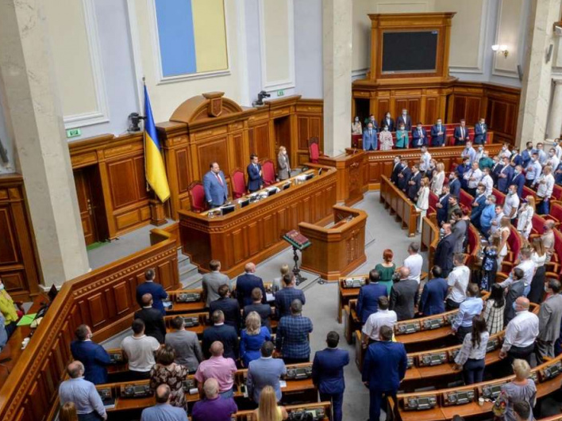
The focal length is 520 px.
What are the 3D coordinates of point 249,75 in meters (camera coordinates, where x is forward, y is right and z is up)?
(13.48, -0.81, 3.51)

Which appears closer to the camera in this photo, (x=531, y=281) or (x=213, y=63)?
(x=531, y=281)

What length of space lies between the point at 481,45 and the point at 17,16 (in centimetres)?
1471

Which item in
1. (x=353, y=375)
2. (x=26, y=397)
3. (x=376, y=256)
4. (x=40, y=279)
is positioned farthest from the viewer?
(x=376, y=256)

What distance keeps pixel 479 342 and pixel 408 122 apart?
11321 mm

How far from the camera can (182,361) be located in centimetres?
588

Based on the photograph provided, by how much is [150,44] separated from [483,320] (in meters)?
8.76

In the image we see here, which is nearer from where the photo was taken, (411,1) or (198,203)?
(198,203)

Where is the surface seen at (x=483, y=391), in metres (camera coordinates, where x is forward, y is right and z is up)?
(5.45, 2.12, -1.90)

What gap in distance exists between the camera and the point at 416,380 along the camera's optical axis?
6006 millimetres

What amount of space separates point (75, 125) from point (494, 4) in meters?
13.8

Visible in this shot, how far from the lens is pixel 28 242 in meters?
8.23

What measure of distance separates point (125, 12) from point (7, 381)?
24.6 ft

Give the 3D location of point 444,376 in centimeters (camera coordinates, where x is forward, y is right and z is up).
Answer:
(600, 189, -191)

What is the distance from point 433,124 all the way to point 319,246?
31.1 ft

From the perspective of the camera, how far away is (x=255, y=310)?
628 centimetres

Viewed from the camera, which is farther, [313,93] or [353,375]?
[313,93]

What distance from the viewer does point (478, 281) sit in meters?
8.30

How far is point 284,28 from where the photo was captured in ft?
45.8

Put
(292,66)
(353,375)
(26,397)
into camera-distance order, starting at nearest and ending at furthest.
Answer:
(26,397)
(353,375)
(292,66)

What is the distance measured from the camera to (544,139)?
50.4 feet

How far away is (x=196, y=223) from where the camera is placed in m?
9.67

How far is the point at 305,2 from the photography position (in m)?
13.8
